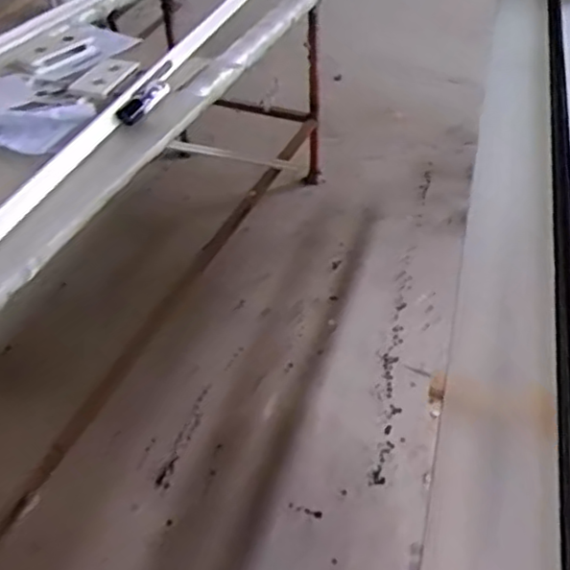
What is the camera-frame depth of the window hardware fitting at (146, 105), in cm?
154.6
